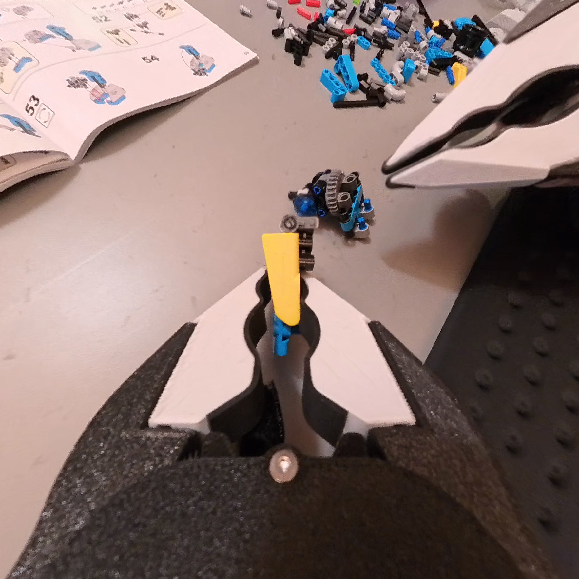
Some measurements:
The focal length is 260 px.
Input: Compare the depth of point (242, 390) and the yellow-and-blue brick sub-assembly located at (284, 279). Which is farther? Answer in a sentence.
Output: Seen from the camera, of point (242, 390) and the yellow-and-blue brick sub-assembly located at (284, 279) the further one is the yellow-and-blue brick sub-assembly located at (284, 279).
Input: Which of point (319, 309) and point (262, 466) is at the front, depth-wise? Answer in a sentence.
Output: Between point (319, 309) and point (262, 466), the one more in the foreground is point (262, 466).
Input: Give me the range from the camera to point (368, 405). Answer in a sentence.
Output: Looking through the camera, point (368, 405) is about 6.7 centimetres away.
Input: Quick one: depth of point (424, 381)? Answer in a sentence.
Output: The camera's distance to point (424, 381) comes out to 7.3 centimetres.
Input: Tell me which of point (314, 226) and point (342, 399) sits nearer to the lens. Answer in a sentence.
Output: Of point (314, 226) and point (342, 399), the lower depth value goes to point (342, 399).
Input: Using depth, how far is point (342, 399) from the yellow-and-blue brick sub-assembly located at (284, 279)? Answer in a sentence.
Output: Between point (342, 399) and the yellow-and-blue brick sub-assembly located at (284, 279), the distance is 5.6 centimetres.
